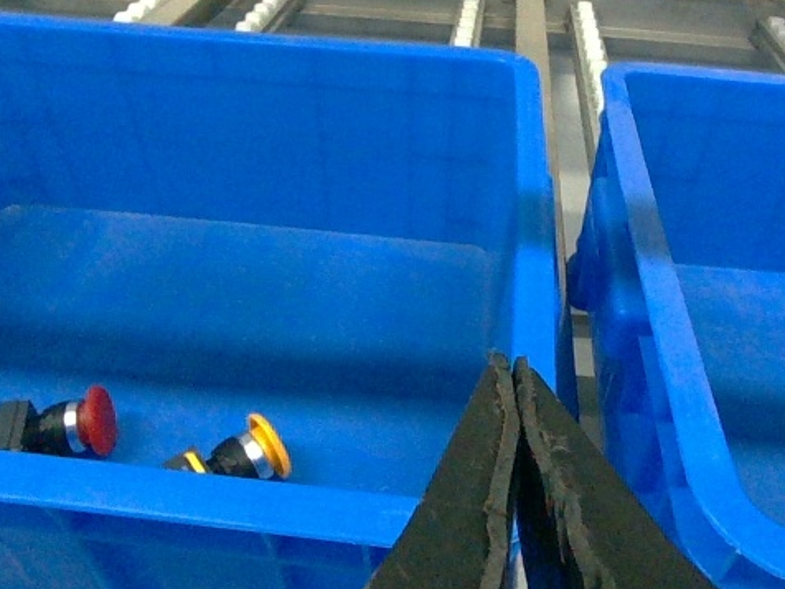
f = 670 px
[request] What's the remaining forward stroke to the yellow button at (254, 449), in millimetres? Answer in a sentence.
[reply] In the gripper's forward direction, the gap from the tips to the yellow button at (254, 449) measures 165 mm.
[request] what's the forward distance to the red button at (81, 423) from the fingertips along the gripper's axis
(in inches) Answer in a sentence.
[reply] Depth-wise, along the approach, the red button at (81, 423) lies in front of the fingers by 7.0 in.
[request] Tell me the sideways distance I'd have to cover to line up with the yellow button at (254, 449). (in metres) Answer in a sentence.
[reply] Centering the tool tip on the yellow button at (254, 449) calls for a sideways translation of 0.109 m left.
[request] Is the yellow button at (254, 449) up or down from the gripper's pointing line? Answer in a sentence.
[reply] To aim directly at the yellow button at (254, 449), the end effector must shift, in its own frame, down.
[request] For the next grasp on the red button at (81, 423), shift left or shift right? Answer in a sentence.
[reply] To line up with the red button at (81, 423), the gripper must shift left.
